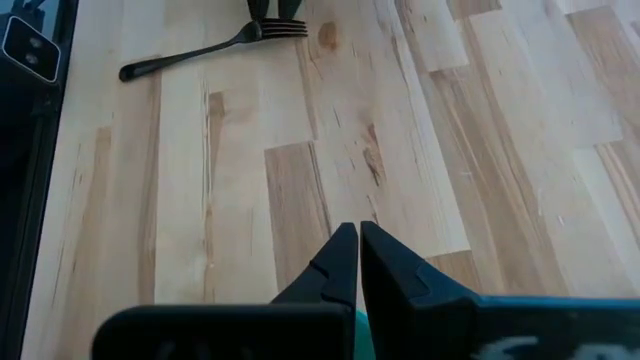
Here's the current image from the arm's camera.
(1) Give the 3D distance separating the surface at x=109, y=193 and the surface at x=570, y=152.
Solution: About 35.2 centimeters
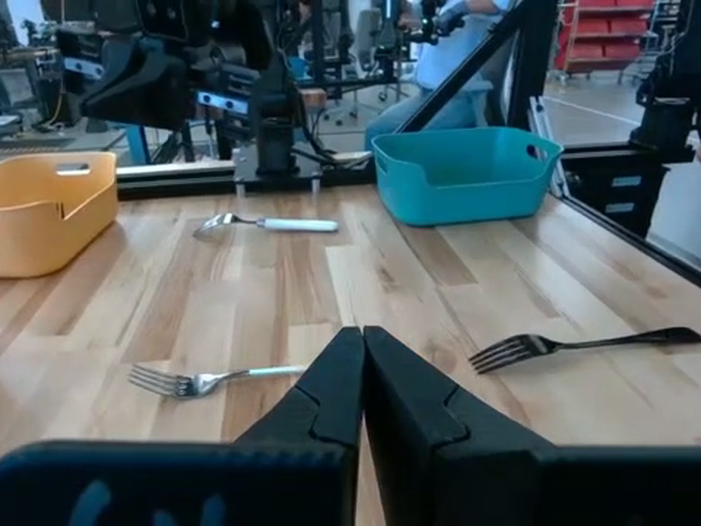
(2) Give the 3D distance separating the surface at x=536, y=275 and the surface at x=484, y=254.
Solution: About 5.8 centimeters
